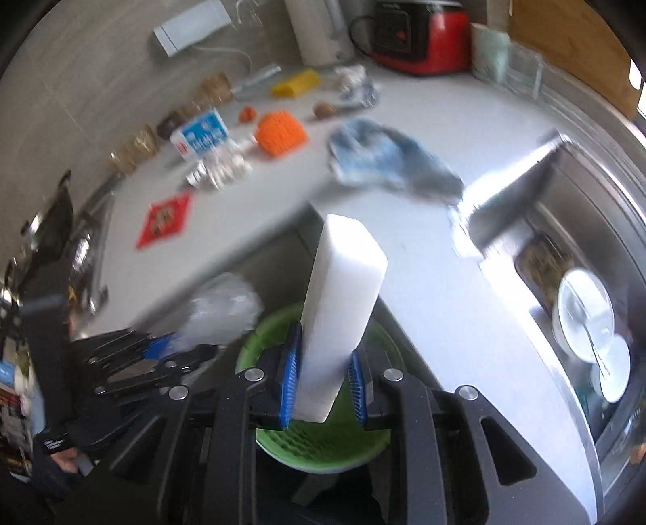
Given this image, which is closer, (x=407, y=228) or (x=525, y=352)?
(x=525, y=352)

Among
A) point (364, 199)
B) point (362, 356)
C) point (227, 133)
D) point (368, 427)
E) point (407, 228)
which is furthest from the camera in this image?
point (227, 133)

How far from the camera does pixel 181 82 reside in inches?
18.59

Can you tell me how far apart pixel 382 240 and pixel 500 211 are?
0.186 m

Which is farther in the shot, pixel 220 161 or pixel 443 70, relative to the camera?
pixel 443 70

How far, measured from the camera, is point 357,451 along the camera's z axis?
11.53 inches

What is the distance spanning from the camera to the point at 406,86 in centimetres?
37.3

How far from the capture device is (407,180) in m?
0.251

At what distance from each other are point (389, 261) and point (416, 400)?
0.555ft

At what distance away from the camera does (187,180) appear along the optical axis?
0.357 m

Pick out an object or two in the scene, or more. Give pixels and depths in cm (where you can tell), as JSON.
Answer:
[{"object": "white foam block", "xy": [339, 307], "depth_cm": 8.7}, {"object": "green basket", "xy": [323, 448], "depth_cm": 35.1}, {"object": "red wrapper", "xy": [163, 220], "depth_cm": 34.3}, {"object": "grey counter", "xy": [250, 202], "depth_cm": 30.8}, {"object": "blue-grey cloth", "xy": [387, 161], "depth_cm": 25.6}, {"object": "steel sink", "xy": [581, 222]}]

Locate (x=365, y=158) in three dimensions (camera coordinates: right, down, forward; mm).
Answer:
(46, -115, 247)

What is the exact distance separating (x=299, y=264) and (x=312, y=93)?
0.360m

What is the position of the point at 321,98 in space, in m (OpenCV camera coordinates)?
(0.001, -0.330, 0.409)

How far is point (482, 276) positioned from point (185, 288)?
335mm

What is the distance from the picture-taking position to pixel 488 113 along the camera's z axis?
11.45 inches

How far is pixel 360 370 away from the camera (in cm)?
8.4

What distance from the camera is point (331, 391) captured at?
10.4 cm
